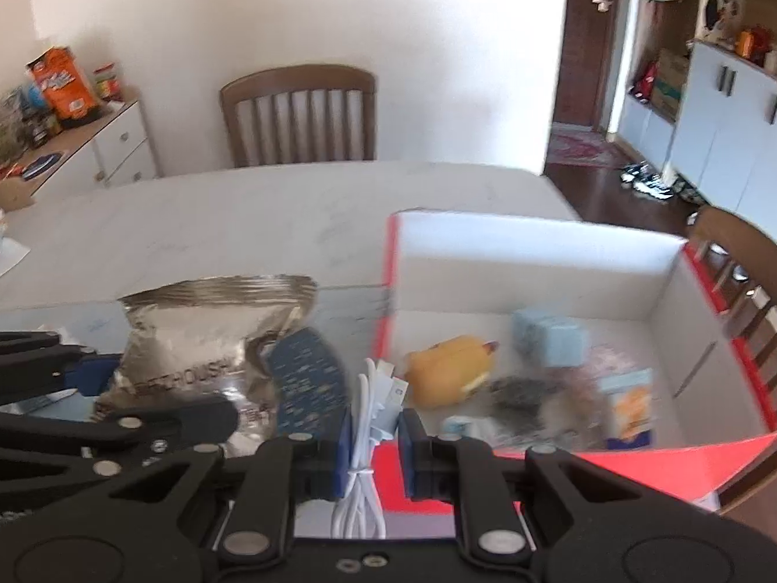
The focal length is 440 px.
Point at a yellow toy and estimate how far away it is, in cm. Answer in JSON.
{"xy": [453, 367], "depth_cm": 31.7}
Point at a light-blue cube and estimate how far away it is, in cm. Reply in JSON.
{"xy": [549, 336], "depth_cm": 31.7}
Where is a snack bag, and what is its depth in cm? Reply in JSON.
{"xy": [210, 339], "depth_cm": 16.3}
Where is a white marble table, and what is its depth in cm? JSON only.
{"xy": [210, 222], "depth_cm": 55.3}
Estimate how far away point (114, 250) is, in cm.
52.7
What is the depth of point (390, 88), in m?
1.150
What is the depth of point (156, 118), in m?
1.148
